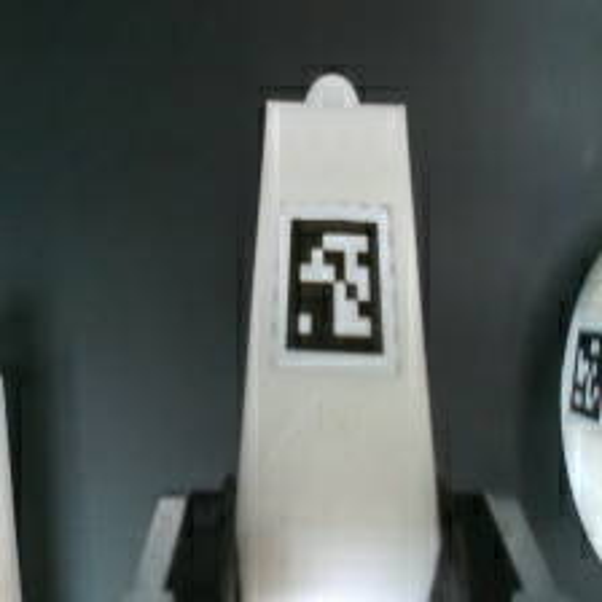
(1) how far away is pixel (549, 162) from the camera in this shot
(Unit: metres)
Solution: It's roughly 0.184 m from the lens.
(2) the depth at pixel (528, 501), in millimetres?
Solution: 184 mm or so.
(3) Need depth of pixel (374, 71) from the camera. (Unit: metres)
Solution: 0.189 m.
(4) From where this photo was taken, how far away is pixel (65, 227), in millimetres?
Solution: Roughly 195 mm from the viewpoint.
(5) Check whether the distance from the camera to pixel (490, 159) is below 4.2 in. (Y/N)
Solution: N.
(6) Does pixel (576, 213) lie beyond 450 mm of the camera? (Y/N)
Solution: N.
